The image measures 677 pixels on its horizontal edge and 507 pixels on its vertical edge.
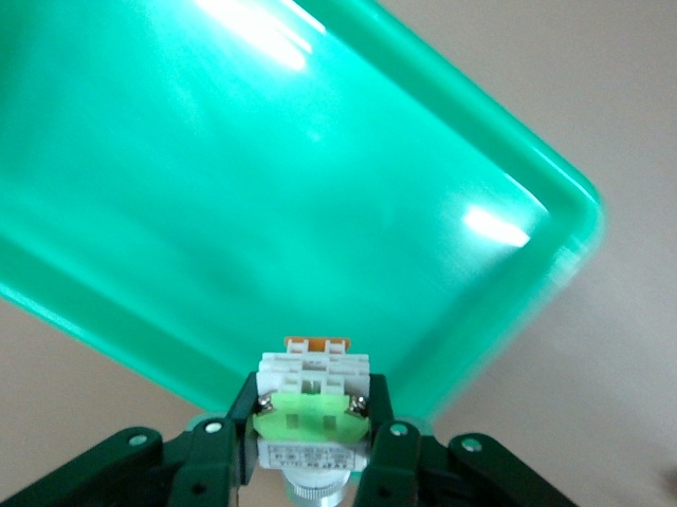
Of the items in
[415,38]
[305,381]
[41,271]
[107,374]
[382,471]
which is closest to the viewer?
[382,471]

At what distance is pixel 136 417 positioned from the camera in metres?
0.30

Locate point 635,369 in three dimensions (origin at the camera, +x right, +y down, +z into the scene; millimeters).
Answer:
(210, 80, 291)

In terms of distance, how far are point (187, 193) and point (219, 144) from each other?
0.118 feet

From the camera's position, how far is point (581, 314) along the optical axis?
276 millimetres

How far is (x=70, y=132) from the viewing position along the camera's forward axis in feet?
0.76

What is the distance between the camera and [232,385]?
0.28 m

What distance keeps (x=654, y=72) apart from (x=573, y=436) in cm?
25.5

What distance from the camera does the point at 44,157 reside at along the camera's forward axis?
23.6 centimetres

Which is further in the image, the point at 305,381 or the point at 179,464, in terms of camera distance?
the point at 305,381

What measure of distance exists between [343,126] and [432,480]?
185 mm

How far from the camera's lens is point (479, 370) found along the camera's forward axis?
290mm

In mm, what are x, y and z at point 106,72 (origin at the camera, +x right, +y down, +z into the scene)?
(-128, -101, 221)

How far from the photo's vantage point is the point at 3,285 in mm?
235

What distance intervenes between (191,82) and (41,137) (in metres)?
0.09

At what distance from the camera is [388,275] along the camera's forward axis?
26.3cm

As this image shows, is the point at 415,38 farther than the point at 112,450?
Yes
